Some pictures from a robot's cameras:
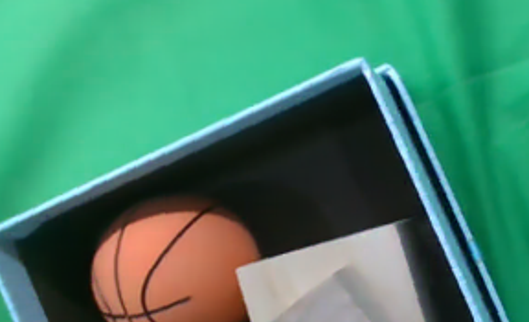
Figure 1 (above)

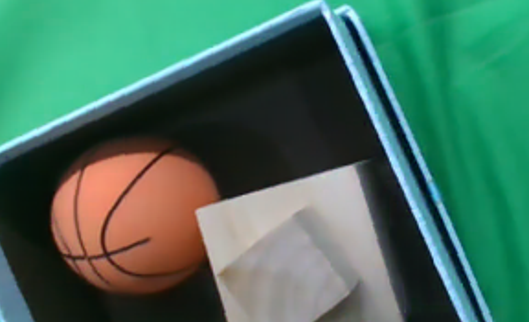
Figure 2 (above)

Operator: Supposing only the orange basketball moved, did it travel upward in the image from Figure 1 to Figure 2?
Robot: yes
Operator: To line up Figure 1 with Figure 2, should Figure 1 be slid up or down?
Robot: up
